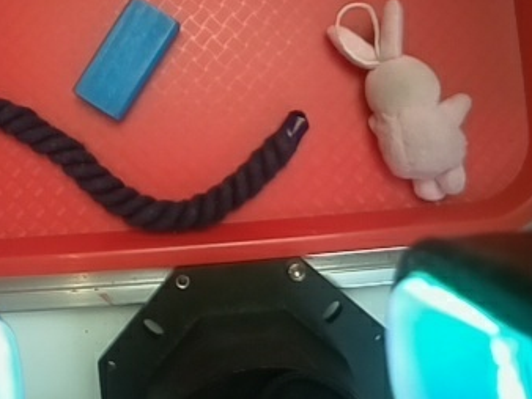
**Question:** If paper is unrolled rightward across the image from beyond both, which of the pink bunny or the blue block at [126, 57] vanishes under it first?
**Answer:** The blue block

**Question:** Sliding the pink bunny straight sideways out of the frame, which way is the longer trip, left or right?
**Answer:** Left

